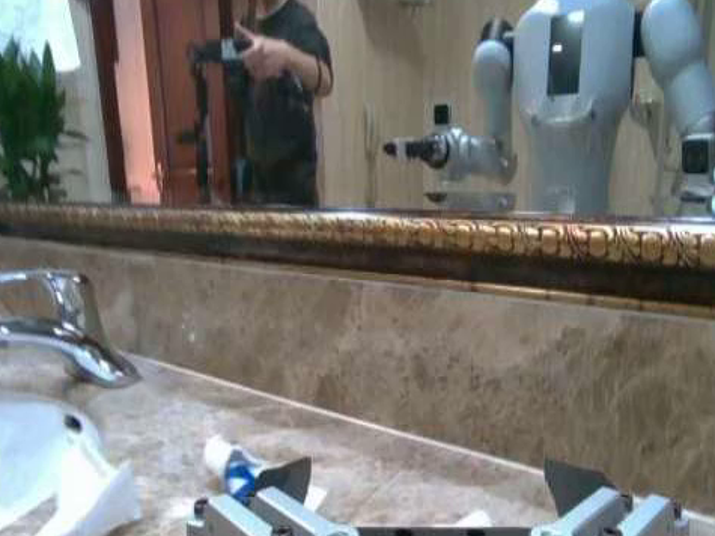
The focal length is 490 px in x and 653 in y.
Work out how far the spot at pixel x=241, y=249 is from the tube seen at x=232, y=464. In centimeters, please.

approx 24.2 centimeters

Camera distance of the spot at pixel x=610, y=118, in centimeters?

Approximately 114.4 centimeters.

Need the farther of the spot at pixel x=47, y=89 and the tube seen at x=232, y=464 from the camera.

That's the spot at pixel x=47, y=89.

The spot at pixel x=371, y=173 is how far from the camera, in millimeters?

Roughly 2778 millimeters.

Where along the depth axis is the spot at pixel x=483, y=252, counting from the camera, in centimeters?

Roughly 44.1 centimeters from the viewpoint.

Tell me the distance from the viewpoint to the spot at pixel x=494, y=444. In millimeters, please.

Somewhere near 463 millimeters.

